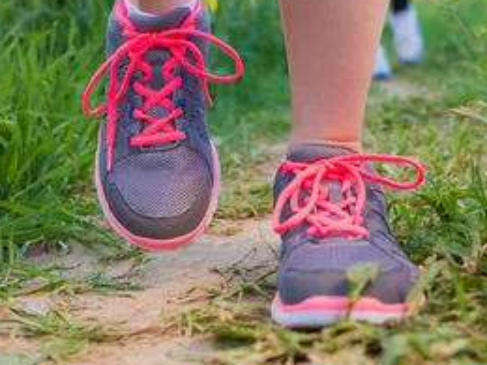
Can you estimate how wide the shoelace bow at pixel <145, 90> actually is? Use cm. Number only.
10.4
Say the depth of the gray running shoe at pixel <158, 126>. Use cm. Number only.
110.8
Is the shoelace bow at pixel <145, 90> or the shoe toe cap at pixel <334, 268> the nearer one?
shoe toe cap
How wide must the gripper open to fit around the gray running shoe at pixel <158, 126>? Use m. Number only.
0.089
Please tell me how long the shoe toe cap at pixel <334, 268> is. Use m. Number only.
0.086
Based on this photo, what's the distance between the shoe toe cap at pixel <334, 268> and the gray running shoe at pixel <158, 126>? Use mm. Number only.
208
